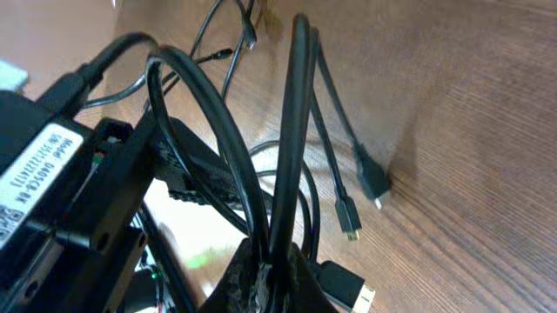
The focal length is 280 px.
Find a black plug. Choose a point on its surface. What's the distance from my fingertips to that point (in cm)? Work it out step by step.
Where the fingertips would meet: at (275, 259), depth ~ 9.5 cm
Black plug: at (372, 175), depth ~ 22.7 cm
Ahead = object depth - fingertip depth = 22.7 - 9.5 = 13.2 cm
Right of the fingertips ~ 7.7 cm
Down from the fingertips ~ -1.9 cm
Distance = sqrt(ahead**2 + right**2 + down**2) = sqrt(13.2**2 + 7.7**2 + (-1.9)**2) = 15.4 cm
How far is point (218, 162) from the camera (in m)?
0.15
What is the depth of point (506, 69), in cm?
17.3
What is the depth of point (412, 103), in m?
0.21
